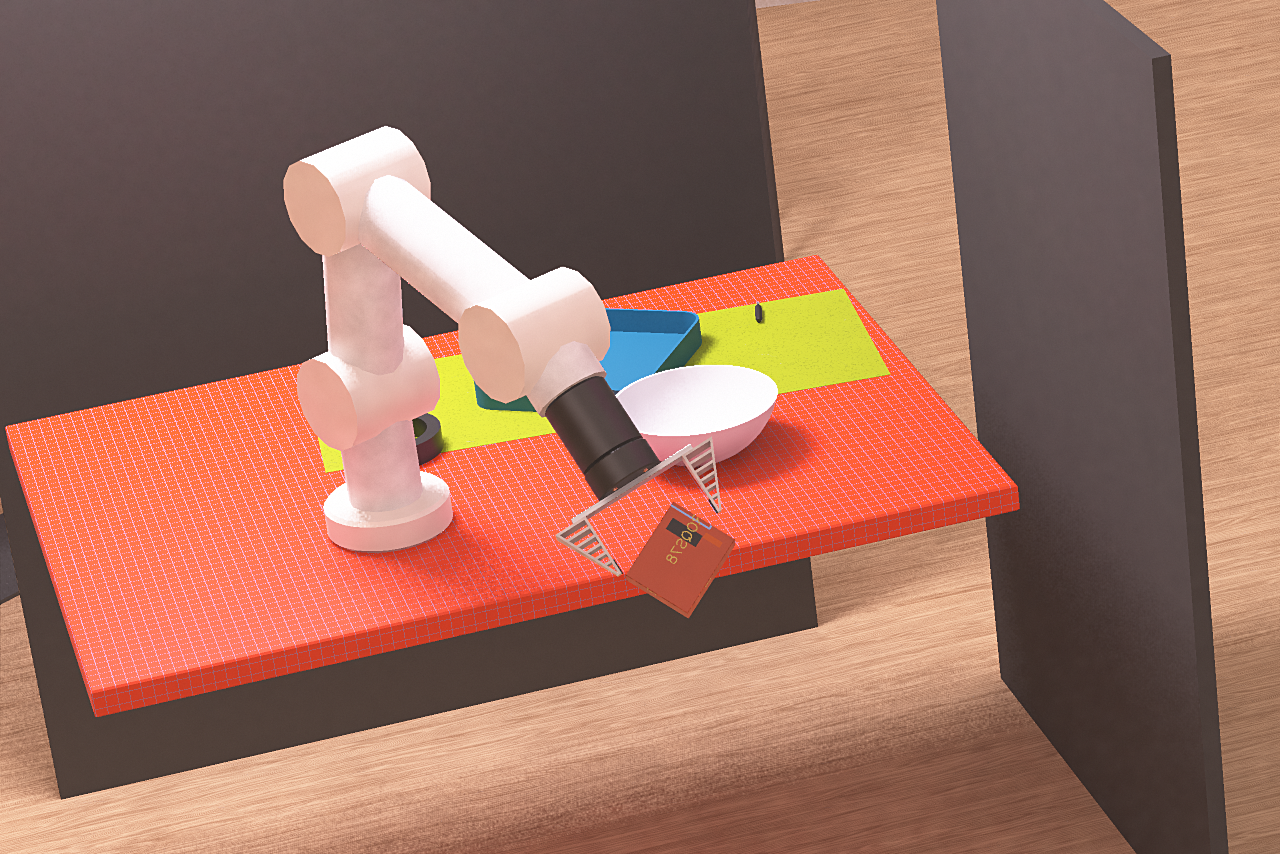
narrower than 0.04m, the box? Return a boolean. false
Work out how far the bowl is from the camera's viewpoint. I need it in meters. about 4.57m
